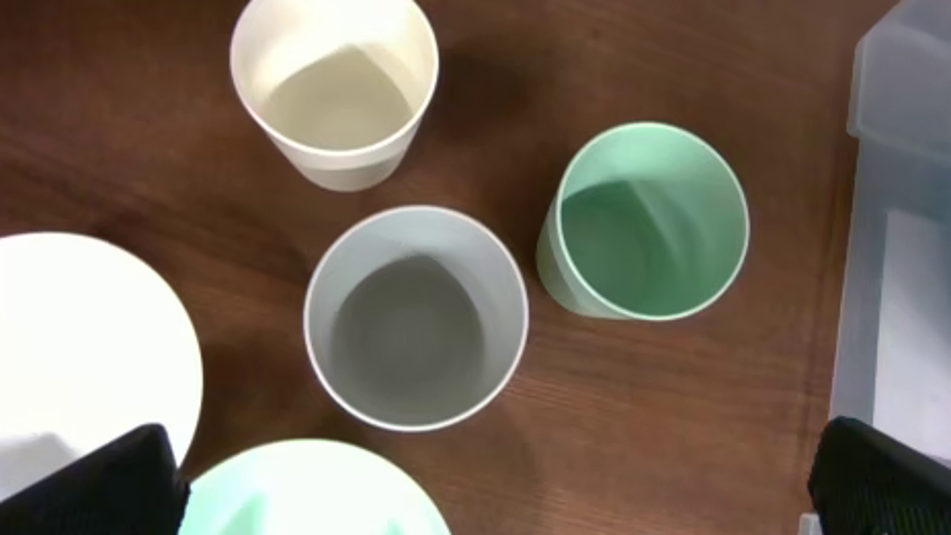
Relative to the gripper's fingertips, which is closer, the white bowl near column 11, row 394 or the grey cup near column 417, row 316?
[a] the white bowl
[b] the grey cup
b
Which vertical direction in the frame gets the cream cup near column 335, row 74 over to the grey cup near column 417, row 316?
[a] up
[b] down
b
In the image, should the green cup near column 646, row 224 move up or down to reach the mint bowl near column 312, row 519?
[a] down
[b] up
a
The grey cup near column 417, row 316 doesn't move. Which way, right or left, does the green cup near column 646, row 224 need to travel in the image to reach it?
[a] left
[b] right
a
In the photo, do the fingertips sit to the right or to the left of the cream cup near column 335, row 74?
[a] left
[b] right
b
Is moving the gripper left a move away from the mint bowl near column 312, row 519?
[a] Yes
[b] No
b
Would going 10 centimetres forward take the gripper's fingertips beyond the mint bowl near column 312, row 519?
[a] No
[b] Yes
a
